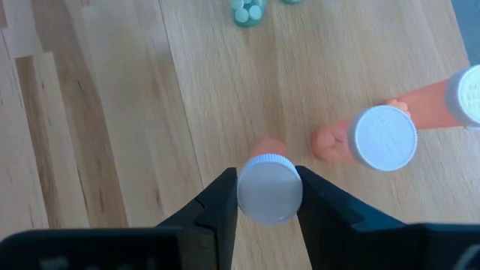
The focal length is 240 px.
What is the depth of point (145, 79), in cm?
29.9
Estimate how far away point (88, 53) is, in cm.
29.7
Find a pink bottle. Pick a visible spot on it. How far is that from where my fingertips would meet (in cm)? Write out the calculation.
Where the fingertips would meet: pixel (268, 176), depth ≈ 10.9 cm
Pink bottle: pixel (270, 188), depth ≈ 9.2 cm
Ahead = object depth − fingertip depth = 9.2 − 10.9 = -1.7 cm
Right of the fingertips ≈ -0.1 cm
Down from the fingertips ≈ 0.2 cm
Total distance = √(ahead² + right² + down²) = √((-1.7)² + (-0.1)² + 0.2²) = 1.7 cm
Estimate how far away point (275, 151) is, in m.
0.156
